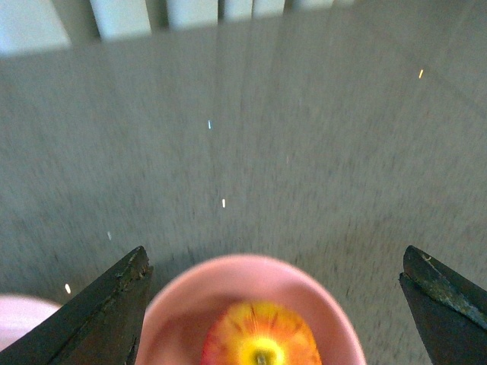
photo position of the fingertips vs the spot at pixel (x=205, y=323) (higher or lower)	Higher.
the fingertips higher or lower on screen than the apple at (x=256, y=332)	Higher.
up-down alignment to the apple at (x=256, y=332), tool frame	Down: 77 mm.
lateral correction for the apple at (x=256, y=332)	Left: 2 mm.
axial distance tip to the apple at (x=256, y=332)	22 mm.
